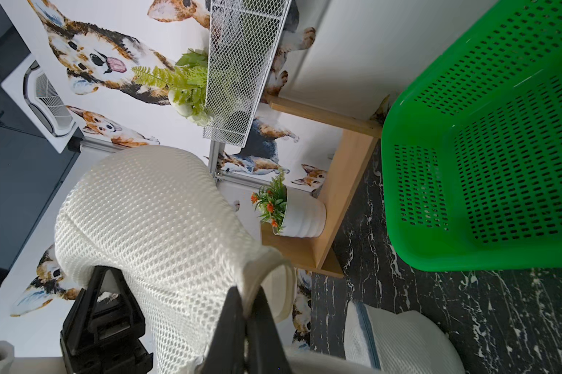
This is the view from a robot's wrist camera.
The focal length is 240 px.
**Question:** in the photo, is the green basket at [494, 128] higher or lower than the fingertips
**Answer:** Higher

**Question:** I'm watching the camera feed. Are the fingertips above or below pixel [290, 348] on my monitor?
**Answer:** Above

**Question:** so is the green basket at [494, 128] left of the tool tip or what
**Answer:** No

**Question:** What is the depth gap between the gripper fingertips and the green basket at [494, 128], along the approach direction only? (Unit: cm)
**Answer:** About 26.9 centimeters

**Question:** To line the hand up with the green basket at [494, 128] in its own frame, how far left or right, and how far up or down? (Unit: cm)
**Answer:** 35.1 centimeters right; 3.0 centimeters down

